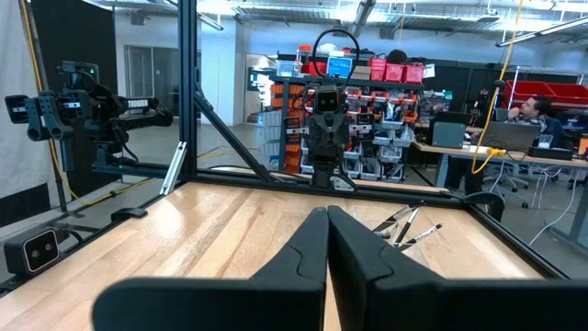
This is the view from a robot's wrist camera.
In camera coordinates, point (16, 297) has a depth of 34.2 centimetres.
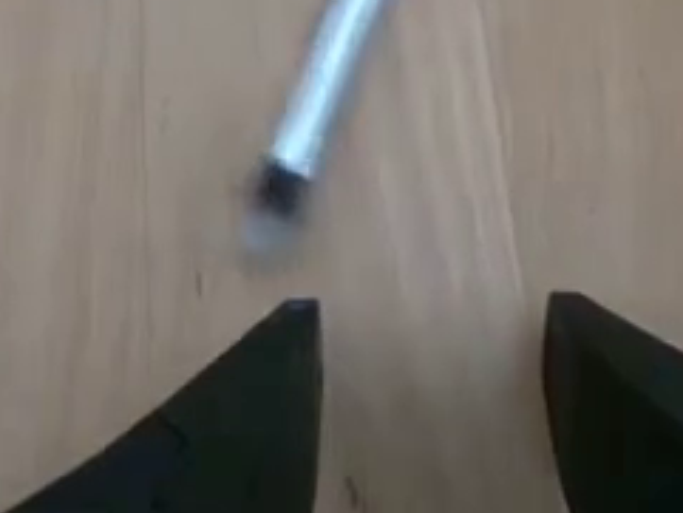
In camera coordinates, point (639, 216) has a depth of 11.9 centimetres.
